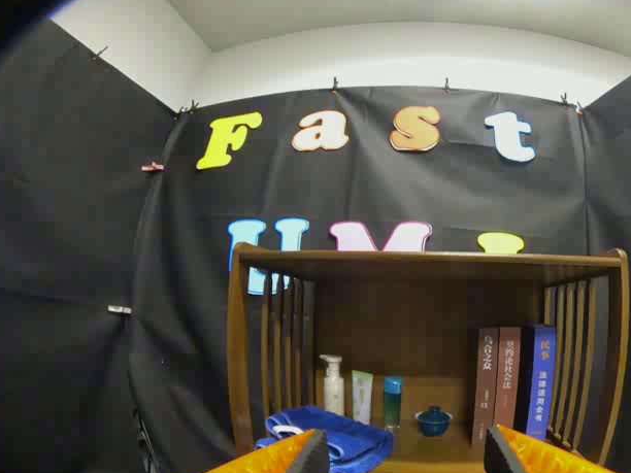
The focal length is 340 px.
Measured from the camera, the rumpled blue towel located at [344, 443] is 41.5 centimetres away.
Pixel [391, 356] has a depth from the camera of 70.1 centimetres.
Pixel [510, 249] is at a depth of 103.5 centimetres.
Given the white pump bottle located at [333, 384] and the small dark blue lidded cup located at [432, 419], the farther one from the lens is the white pump bottle.
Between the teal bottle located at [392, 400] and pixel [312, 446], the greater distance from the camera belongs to the teal bottle located at [392, 400].
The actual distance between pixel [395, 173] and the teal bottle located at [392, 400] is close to 96.8 centimetres.
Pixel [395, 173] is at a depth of 127.6 centimetres.
